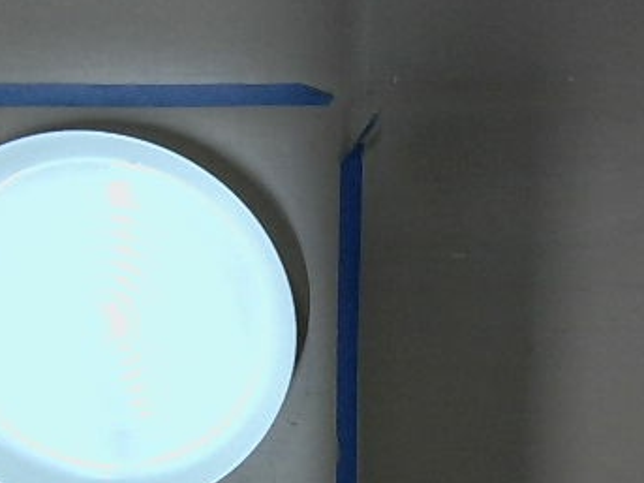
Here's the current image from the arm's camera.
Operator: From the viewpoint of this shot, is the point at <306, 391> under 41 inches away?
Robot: yes
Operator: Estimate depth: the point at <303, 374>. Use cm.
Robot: 42.2 centimetres, roughly.
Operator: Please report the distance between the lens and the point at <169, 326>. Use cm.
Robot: Looks like 41.4 centimetres.
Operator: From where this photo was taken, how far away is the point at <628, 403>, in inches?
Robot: 16.6 inches, roughly.
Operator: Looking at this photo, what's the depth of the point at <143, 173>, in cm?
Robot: Somewhere near 39.5 centimetres.
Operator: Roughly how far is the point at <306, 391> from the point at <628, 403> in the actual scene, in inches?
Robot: Best guess: 6.2 inches.
